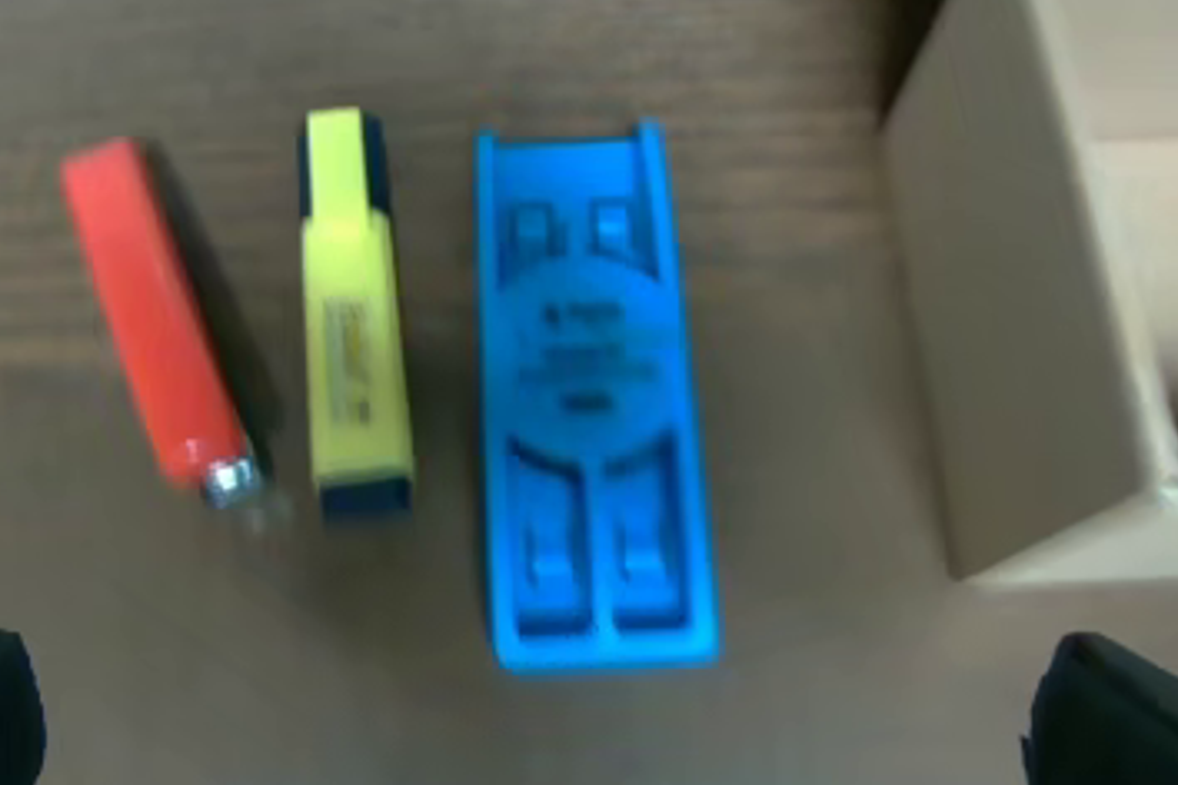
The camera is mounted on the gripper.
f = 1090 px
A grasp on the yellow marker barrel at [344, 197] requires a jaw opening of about 24 mm.
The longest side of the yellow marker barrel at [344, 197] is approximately 116 mm.
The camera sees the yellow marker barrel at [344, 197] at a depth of 300 mm.
